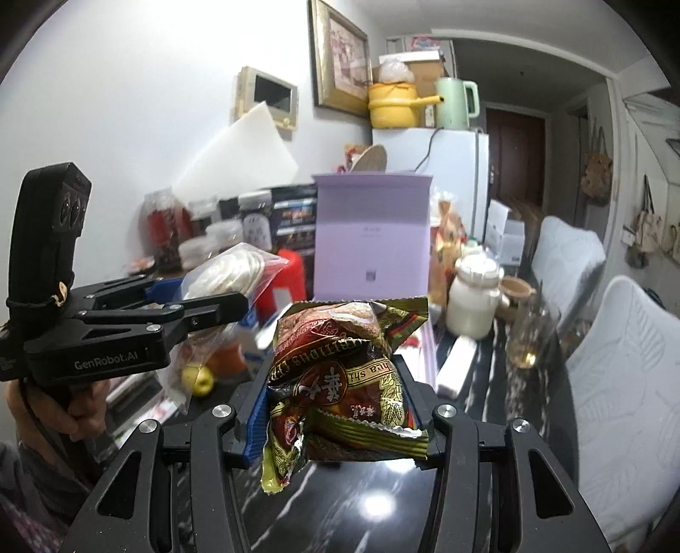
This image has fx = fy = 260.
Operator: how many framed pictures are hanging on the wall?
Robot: There is one framed picture on the wall.
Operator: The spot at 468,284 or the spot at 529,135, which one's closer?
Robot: The spot at 468,284
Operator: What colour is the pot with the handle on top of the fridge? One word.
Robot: Yellow
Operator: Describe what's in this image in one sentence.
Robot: A gripper holds a shiny packaged snack over a dark marble table cluttered with jars and an open box, with pale chairs and a fridge behind.
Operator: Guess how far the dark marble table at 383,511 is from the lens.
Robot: 8.2in
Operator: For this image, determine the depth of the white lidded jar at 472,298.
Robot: 15.9in
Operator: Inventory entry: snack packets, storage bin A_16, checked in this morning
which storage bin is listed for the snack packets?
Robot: The snack packets are listed in bin A_16.
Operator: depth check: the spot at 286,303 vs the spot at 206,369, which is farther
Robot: The spot at 286,303
